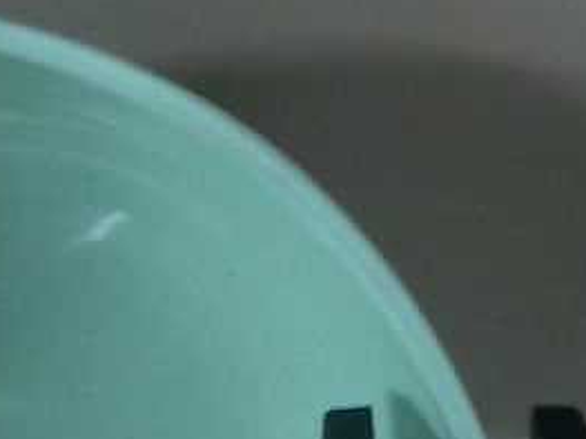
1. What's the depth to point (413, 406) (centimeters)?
17.4 cm
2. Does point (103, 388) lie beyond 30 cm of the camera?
no
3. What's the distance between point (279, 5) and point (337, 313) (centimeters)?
5.4 cm
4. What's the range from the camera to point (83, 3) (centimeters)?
17.8 cm
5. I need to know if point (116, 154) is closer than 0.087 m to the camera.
no
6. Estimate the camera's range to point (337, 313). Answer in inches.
7.2 in
